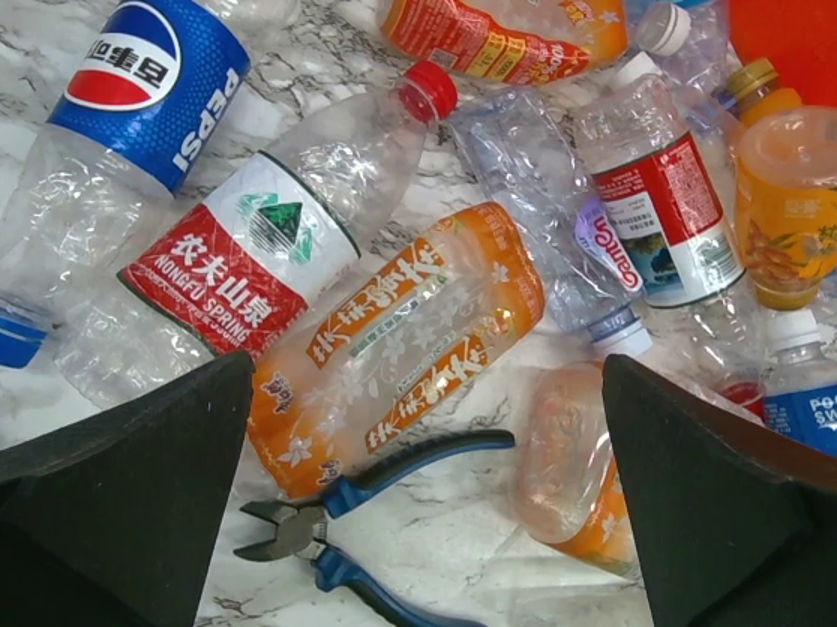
(1) how far till the fingertips are even with the red-label bottle near (239, 263)
(Unit: centimeters)
Solution: 9 cm
(2) Is the red-label bottle near (239, 263) left or right of the gripper, and by how much in centimeters?
Solution: 9 cm to the left
(3) Say whether the arm needs to shift left or right to align with the orange-label bottle near (404, 332).
Solution: left
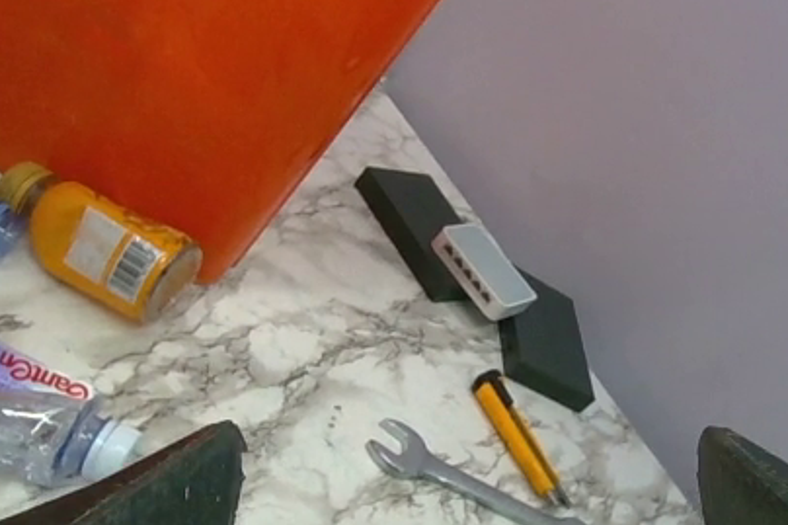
(4) how far till the fingertips are even with the gold cap near (22, 186)
(Unit: centimeters)
Solution: 29 cm
(5) Is the gold cap near (22, 186) left or right of the gripper, and by how much in centimeters?
Solution: 29 cm to the left
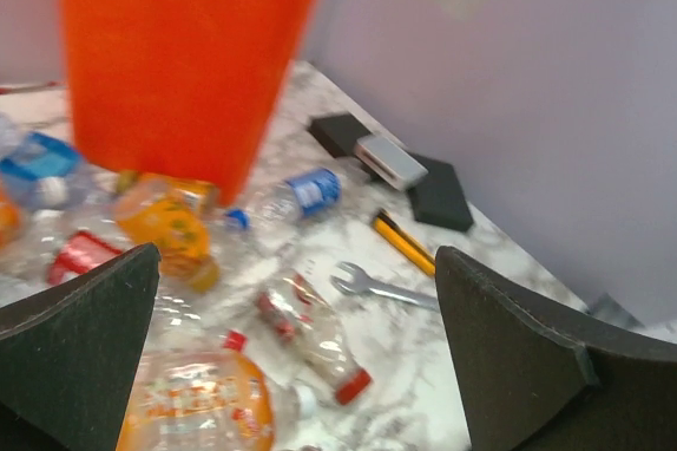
(6) how far till the fingertips are even with the orange-label bottle near (202, 411)
(Unit: centimeters)
Solution: 2 cm
(7) Is the orange-label bottle near (202, 411) left or right of the gripper, and by how much in centimeters?
Solution: 8 cm to the left
